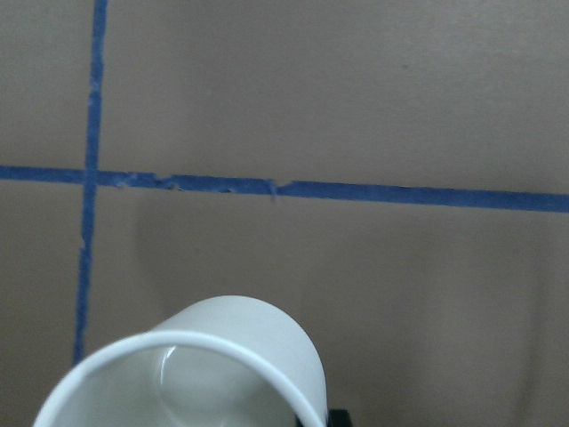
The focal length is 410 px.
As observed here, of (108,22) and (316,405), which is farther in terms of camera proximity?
(108,22)

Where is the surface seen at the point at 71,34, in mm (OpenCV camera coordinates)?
(-147, -122, 282)

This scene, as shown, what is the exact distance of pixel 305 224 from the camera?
0.25 m

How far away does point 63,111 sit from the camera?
0.28 meters

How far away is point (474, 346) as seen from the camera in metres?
0.23

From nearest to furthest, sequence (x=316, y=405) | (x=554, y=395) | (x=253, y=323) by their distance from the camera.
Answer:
(x=316, y=405) < (x=253, y=323) < (x=554, y=395)

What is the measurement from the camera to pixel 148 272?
0.27 meters

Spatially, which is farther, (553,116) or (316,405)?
(553,116)

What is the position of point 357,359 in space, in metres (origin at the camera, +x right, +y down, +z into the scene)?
(0.042, 0.087, 0.242)

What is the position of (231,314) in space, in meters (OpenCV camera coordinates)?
(-0.023, 0.044, 0.176)

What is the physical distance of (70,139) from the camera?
0.917 feet

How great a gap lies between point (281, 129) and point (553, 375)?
20.6 cm

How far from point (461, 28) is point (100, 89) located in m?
0.23

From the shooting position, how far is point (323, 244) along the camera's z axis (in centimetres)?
24.7

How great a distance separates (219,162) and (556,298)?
209mm

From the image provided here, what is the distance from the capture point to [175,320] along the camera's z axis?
16.1cm

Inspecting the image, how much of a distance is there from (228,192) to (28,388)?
196 mm

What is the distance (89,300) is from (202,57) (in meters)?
0.18

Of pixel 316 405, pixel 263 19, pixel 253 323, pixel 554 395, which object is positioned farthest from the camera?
pixel 263 19

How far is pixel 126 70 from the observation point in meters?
0.27

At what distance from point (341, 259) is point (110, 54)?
0.670 feet

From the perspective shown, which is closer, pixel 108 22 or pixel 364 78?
pixel 364 78

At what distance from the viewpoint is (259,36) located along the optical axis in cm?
25.8
